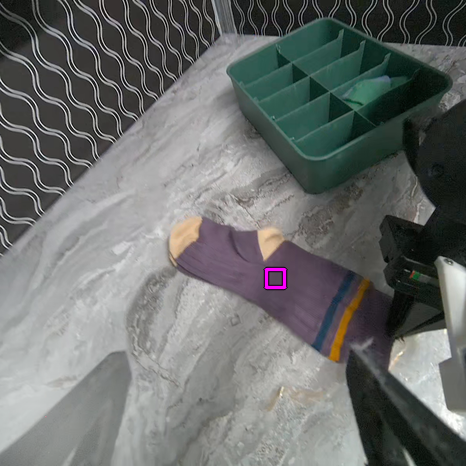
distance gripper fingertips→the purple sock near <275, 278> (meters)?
Approximately 0.268 m.
